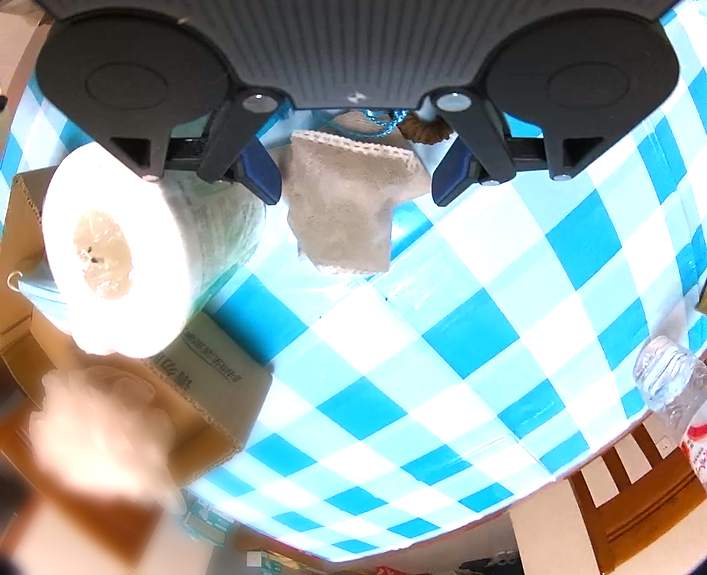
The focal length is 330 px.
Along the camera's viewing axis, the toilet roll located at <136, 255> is 4 inches out.
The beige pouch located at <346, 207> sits 5 inches from the camera.
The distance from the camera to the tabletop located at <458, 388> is 9 inches.
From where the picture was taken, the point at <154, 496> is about 7 inches away.
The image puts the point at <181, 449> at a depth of 10 inches.
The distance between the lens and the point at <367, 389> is 10 inches.
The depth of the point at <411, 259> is 8 inches.
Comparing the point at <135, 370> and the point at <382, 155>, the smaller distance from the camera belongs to the point at <382, 155>.
